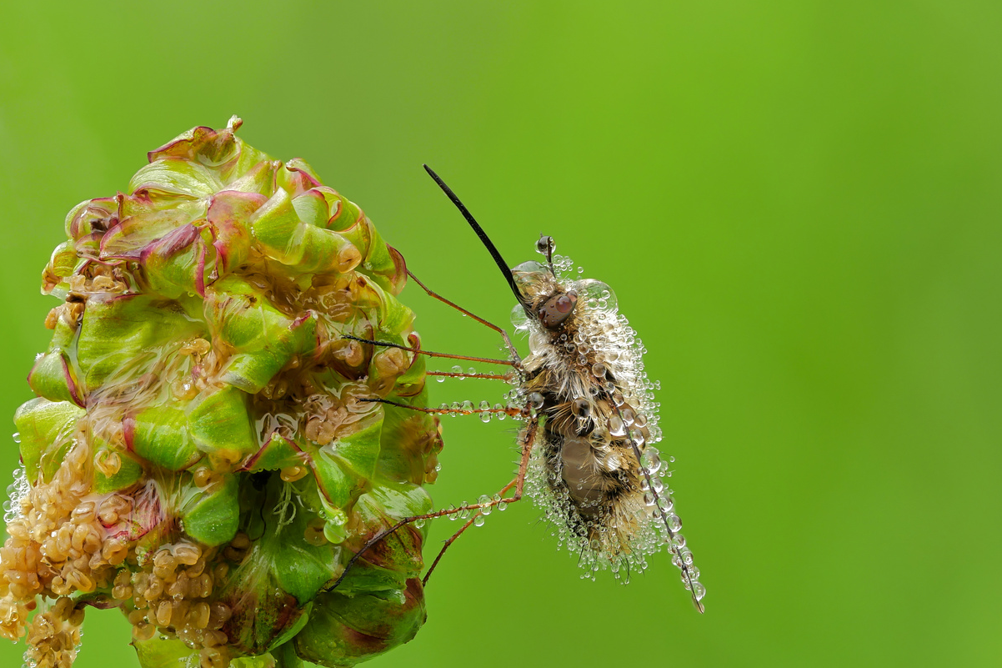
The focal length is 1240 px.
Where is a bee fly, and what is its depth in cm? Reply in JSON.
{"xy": [576, 421], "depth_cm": 3.9}
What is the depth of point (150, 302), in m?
0.028
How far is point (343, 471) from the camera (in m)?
0.028
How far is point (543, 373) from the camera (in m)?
0.040
